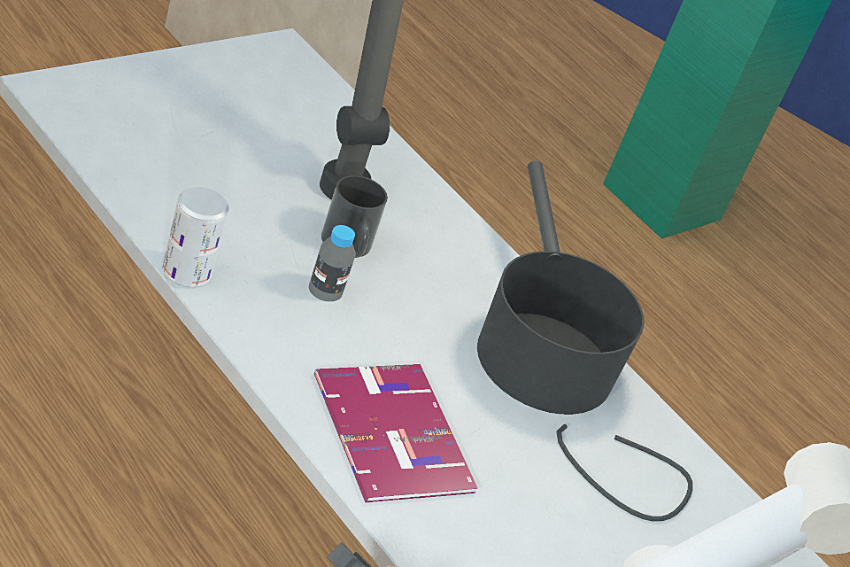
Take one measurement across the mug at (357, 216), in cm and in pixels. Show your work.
Physical size ≈ 7.2 cm
Edge pixels: (330, 207), (379, 223)
Apparent size = √((379 - 330)² + (223 - 207)²) = 52 px
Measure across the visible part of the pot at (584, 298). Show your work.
Physical size ≈ 19.5 cm
Edge pixels: (502, 275), (643, 315)
Apparent size = √((643 - 502)² + (315 - 275)²) = 147 px
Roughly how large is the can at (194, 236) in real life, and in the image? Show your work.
Physical size ≈ 13.4 cm
Edge pixels: (182, 285), (207, 187)
Apparent size = √((207 - 182)² + (285 - 187)²) = 101 px
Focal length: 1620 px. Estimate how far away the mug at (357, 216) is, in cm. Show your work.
Depth = focal length × physical size / apparent size = 1620 × 7.2 / 52 = 224.3 cm
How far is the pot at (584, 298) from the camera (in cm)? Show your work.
Depth = focal length × physical size / apparent size = 1620 × 19.5 / 147 = 214.9 cm
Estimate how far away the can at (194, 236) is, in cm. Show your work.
Depth = focal length × physical size / apparent size = 1620 × 13.4 / 101 = 214.9 cm
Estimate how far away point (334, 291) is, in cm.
216.1
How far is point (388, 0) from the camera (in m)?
2.184
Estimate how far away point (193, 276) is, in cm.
210.1
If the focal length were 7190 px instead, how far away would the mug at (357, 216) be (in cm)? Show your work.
Depth = focal length × physical size / apparent size = 7190 × 7.2 / 52 = 995.5 cm
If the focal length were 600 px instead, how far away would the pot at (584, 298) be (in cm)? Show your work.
Depth = focal length × physical size / apparent size = 600 × 19.5 / 147 = 79.6 cm
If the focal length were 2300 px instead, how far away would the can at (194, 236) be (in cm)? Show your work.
Depth = focal length × physical size / apparent size = 2300 × 13.4 / 101 = 305.1 cm
